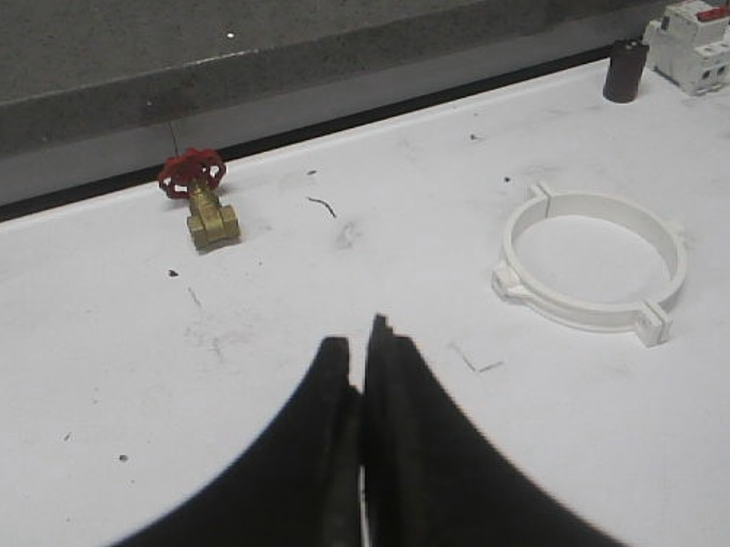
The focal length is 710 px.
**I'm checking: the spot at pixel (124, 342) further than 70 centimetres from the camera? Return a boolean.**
false

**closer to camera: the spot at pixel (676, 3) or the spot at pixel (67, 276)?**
the spot at pixel (67, 276)

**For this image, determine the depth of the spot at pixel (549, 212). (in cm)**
53.5 centimetres

